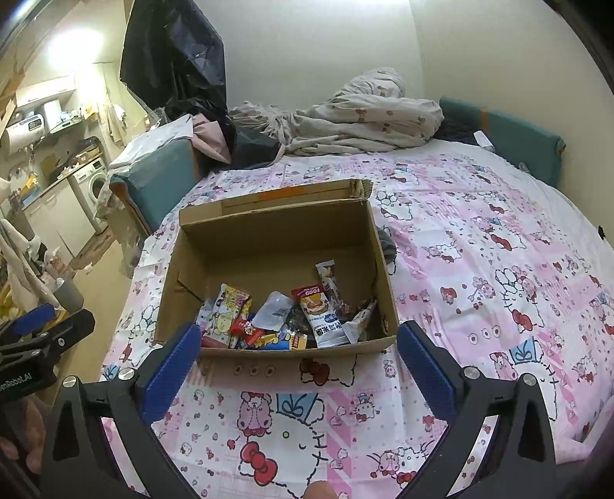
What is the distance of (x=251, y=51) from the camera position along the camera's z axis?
118.0 centimetres

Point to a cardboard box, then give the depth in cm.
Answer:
[269,238], 36.7 cm

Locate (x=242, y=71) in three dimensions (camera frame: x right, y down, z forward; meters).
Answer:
(-0.425, -1.226, 1.262)

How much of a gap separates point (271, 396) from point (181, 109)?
1.223m

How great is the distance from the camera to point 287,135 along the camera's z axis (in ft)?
3.674

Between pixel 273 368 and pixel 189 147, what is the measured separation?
910 millimetres

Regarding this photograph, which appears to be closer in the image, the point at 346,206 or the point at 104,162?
the point at 346,206

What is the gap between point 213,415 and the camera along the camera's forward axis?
0.236 meters

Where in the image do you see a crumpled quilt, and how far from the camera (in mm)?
[359,118], 900 mm

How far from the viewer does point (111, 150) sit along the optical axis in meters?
2.043

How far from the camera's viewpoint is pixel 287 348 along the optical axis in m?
0.266

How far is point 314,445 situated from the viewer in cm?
20.0

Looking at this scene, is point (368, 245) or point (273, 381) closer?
point (273, 381)

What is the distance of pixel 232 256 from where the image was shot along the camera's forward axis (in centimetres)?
40.0

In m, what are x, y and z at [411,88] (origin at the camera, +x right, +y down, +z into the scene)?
(0.767, -1.176, 1.328)

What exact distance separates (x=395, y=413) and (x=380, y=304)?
0.139m

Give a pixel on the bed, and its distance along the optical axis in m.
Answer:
(483, 249), 0.367 m

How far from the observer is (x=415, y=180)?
63.3cm

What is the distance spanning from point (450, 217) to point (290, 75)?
145.0 cm

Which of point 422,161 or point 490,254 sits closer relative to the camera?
point 490,254
